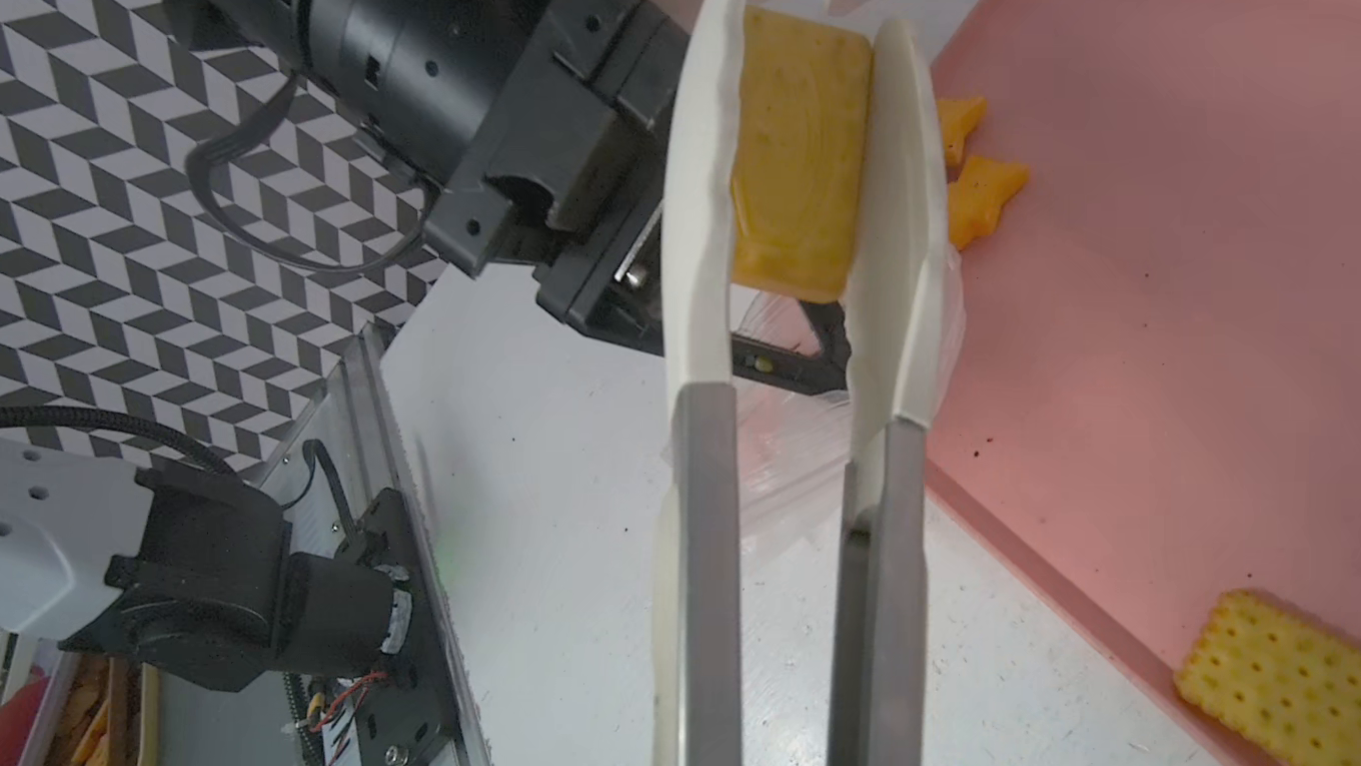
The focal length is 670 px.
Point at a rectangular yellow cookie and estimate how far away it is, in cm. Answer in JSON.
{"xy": [1317, 701], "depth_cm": 16.4}
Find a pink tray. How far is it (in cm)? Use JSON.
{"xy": [1311, 371], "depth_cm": 19.7}
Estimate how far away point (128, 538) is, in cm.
29.7
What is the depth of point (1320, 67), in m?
0.226
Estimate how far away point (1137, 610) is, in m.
0.200
